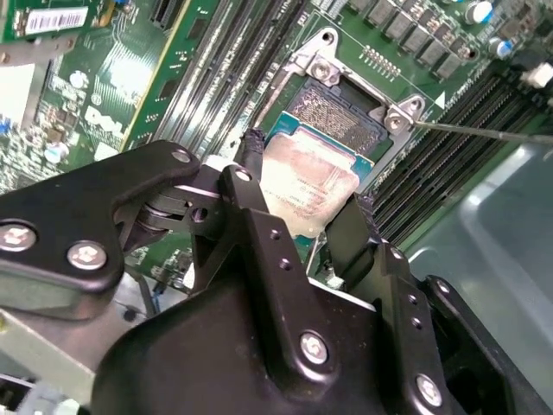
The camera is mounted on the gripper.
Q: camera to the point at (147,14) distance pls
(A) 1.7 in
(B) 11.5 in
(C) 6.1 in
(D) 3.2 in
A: C
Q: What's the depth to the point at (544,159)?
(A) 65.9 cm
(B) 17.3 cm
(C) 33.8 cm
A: B
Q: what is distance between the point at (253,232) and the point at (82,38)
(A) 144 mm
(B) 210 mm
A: A
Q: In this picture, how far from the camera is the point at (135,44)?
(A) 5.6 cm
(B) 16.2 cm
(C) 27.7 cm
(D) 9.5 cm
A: B
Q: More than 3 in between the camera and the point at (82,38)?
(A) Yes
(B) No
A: A
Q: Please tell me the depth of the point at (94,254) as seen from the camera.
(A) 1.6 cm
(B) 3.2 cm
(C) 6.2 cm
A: C
